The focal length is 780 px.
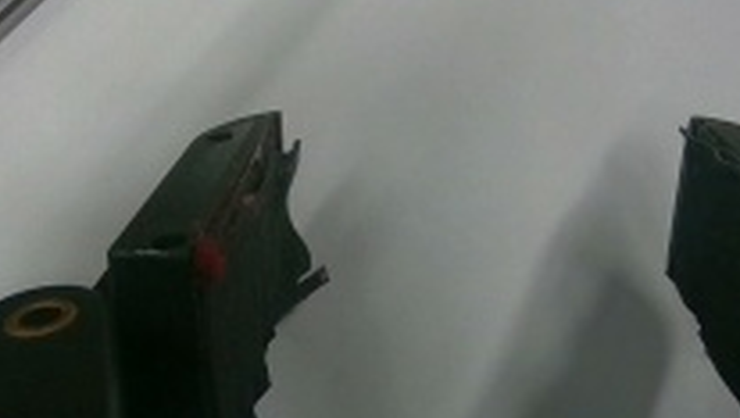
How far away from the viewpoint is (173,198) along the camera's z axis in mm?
77

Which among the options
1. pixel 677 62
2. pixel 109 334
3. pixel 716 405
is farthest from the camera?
pixel 677 62

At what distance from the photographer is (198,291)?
68 millimetres

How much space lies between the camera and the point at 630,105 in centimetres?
12.5

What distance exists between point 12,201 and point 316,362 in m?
0.051

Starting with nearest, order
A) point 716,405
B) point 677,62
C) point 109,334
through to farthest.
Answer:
1. point 109,334
2. point 716,405
3. point 677,62

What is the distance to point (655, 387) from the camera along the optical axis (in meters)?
0.109

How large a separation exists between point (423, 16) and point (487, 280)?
0.047 metres

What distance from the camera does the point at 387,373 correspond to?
0.359 ft

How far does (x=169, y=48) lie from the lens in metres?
0.127

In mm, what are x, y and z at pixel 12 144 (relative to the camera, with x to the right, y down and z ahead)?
(-54, -10, 121)

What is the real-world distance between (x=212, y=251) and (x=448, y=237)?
2.09 inches

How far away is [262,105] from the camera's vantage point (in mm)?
123

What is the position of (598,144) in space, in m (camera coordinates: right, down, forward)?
(0.037, -0.010, 0.122)

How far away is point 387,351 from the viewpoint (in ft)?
0.362

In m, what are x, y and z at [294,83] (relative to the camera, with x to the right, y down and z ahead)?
(-0.012, -0.020, 0.125)

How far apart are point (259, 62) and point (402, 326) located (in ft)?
0.160

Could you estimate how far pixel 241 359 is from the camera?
79 millimetres

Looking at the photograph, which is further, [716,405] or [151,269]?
[716,405]

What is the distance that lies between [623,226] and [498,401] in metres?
0.033

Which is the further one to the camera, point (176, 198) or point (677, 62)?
point (677, 62)

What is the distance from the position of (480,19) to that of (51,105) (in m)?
0.071

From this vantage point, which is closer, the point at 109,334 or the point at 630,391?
the point at 109,334
